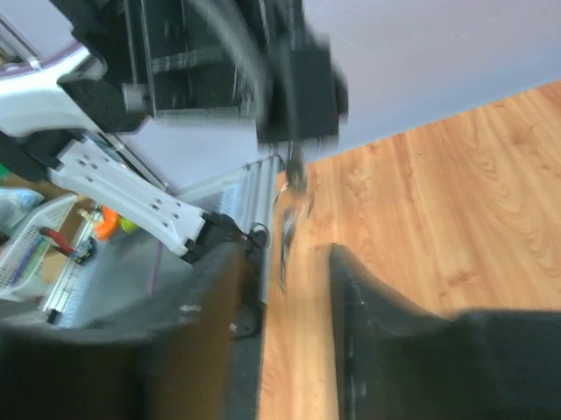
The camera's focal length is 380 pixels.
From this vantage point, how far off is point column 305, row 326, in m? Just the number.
0.536
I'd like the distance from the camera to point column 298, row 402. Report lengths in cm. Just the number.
47.3
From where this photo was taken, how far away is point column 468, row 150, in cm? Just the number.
59.7
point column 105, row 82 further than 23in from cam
no
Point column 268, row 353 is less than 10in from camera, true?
no
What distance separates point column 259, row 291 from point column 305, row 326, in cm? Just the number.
10.4
